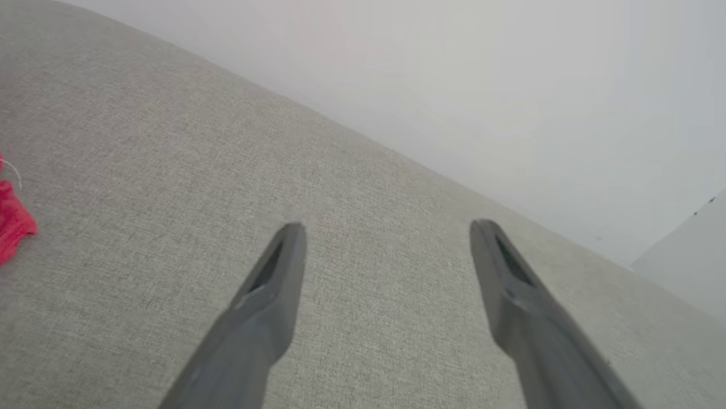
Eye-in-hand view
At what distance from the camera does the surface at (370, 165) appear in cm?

39.5

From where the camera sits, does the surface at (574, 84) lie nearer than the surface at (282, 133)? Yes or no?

no

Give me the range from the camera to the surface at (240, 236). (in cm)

26.4

